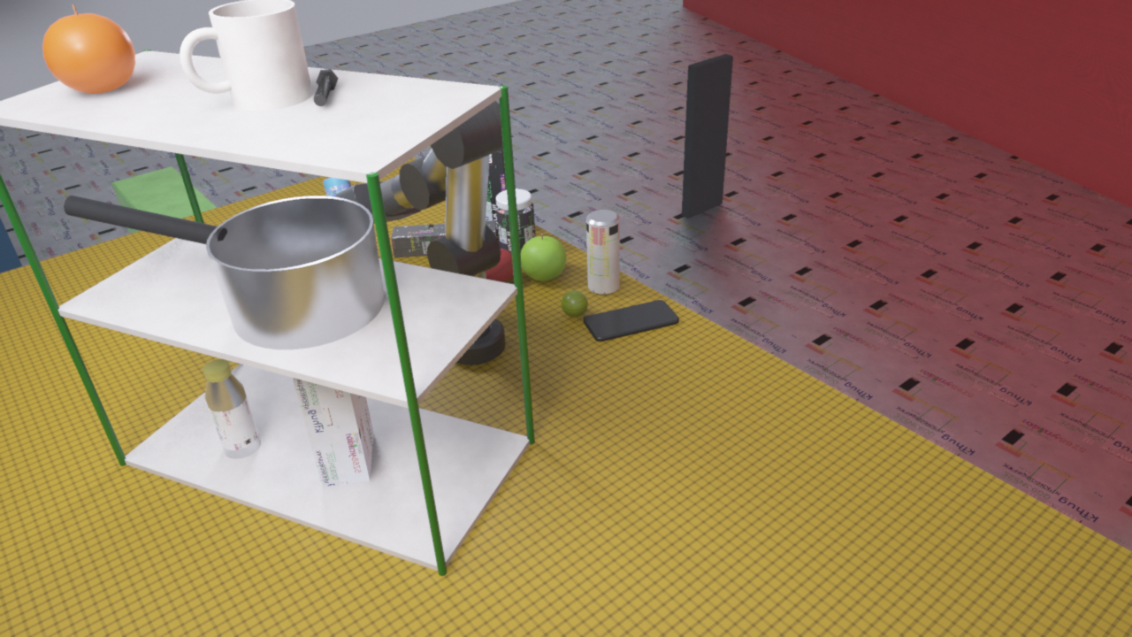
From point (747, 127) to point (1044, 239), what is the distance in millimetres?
1467

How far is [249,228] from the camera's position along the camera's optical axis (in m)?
0.922

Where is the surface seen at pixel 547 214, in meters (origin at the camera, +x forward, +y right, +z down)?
(3.270, -0.072, -0.411)

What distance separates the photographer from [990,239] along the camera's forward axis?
296.9cm

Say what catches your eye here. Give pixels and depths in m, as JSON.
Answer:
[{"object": "bolt", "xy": [325, 86], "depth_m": 0.794}, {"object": "phone", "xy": [631, 320], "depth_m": 1.288}]

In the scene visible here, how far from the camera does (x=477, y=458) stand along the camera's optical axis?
40.89 inches

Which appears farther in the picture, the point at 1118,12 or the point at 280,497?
the point at 1118,12

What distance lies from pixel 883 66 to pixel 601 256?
11.505 feet

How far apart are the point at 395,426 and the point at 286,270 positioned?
0.355m

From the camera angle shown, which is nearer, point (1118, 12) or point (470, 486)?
point (470, 486)

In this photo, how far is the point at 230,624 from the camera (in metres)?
0.855

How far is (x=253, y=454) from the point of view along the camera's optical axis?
1.061m

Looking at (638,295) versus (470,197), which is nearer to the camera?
(470,197)

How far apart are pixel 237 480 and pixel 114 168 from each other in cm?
341.0

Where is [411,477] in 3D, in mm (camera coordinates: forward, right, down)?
(1015, -190, 195)

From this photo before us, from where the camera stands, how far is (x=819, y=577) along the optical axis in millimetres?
877

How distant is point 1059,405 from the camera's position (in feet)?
7.204

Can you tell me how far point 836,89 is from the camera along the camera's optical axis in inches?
173.11
